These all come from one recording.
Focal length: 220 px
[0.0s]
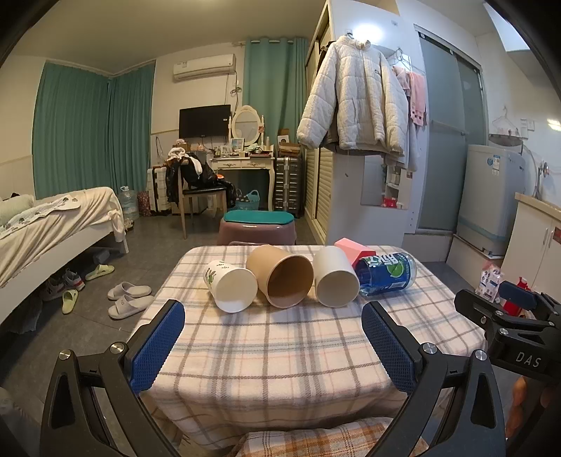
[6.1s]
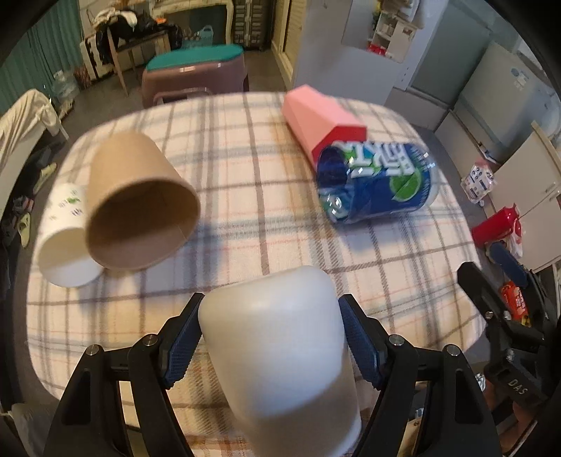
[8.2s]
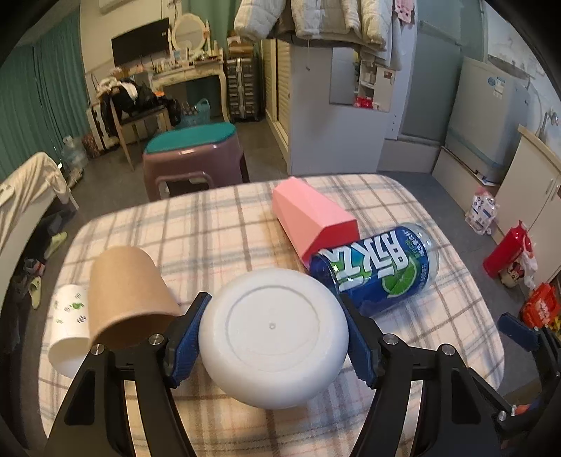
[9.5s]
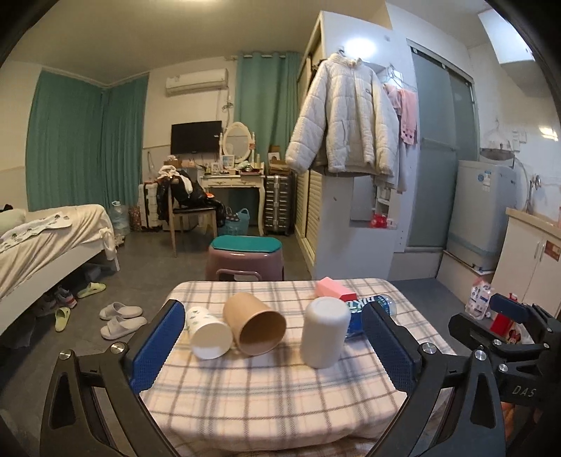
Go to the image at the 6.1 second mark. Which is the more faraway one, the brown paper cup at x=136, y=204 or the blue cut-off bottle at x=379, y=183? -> brown paper cup
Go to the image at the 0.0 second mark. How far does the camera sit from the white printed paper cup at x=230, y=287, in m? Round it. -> 0.31
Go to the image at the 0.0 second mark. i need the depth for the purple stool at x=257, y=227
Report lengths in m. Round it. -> 0.87
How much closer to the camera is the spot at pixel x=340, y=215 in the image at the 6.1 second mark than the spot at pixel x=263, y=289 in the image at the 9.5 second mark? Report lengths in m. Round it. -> 0.36
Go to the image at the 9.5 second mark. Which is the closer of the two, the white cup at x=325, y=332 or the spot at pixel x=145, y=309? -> white cup at x=325, y=332
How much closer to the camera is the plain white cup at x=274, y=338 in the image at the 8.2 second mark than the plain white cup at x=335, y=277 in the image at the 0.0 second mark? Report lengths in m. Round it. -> 0.24
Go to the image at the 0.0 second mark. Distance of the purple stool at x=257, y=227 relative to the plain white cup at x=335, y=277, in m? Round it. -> 0.59
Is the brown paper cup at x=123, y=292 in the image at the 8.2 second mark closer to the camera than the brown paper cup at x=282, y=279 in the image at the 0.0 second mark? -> Yes
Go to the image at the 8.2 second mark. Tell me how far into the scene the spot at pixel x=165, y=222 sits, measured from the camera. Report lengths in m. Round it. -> 0.27
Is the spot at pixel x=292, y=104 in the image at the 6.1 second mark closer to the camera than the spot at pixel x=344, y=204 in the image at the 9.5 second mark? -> Yes
